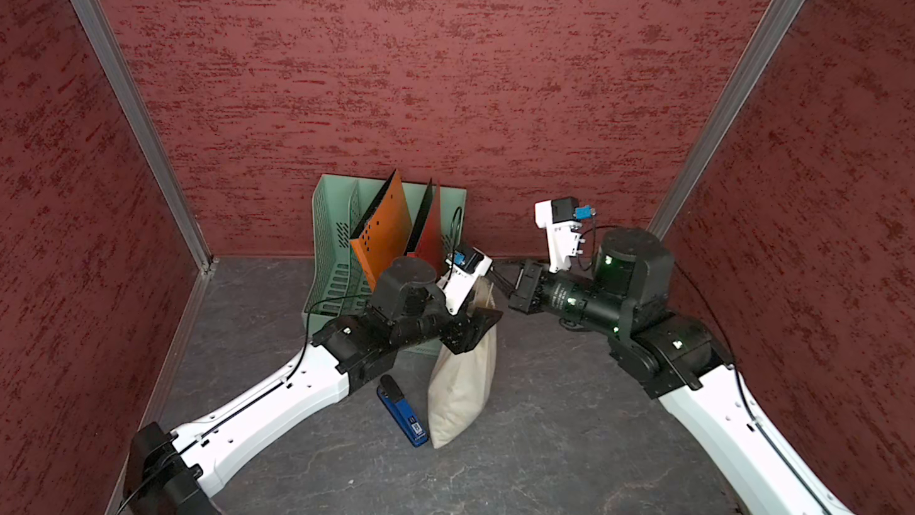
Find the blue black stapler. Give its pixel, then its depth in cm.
(400, 409), 91.3 cm
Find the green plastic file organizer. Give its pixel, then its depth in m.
(339, 204), 1.050 m
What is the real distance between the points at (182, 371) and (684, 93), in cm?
121.4
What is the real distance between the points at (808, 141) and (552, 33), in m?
0.466
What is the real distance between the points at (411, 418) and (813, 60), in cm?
92.4
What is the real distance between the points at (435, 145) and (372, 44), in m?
0.244
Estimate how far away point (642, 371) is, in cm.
46.0
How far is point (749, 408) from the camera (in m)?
0.432
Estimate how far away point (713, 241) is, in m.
0.991
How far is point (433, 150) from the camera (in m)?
1.011
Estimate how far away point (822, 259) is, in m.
0.732
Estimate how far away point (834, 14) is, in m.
0.713
